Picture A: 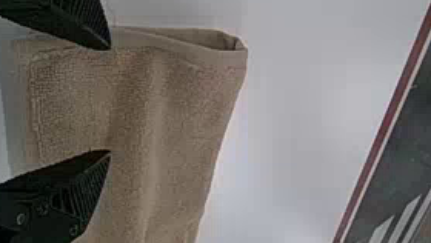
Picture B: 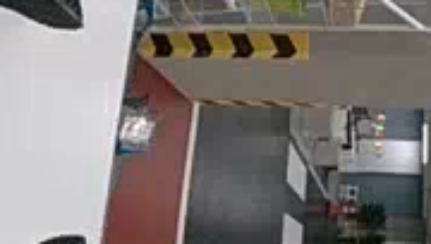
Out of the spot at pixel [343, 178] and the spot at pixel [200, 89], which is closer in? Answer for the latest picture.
the spot at pixel [200, 89]

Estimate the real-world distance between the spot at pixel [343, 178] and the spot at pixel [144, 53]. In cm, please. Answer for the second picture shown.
1097.1 cm

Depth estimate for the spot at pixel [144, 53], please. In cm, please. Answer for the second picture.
250.7 cm

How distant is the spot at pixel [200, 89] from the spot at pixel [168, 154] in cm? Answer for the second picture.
41.0 cm

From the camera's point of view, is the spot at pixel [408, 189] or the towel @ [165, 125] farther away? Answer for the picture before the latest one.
the spot at pixel [408, 189]

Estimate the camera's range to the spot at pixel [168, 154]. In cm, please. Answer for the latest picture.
299.2 cm

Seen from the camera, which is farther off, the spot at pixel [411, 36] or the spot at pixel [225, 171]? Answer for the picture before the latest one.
the spot at pixel [411, 36]

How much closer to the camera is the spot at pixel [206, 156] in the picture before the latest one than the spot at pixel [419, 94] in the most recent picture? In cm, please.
224.3 cm

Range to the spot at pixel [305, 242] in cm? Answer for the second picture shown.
876.6 cm

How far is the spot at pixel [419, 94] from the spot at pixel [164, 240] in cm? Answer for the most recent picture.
161.3 cm

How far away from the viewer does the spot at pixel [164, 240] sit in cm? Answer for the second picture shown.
297.5 cm

